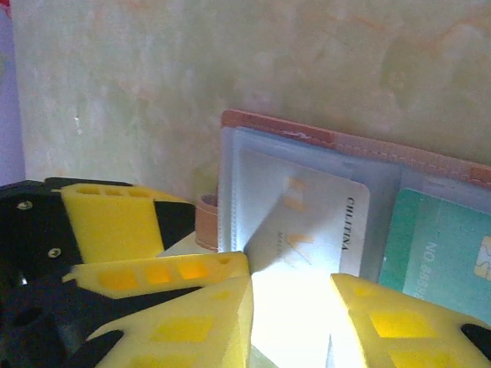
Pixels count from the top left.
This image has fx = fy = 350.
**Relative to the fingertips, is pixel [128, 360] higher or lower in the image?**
lower

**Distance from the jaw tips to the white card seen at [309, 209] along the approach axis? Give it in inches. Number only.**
1

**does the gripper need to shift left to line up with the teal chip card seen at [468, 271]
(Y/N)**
N

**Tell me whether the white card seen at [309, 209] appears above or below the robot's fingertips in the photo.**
above

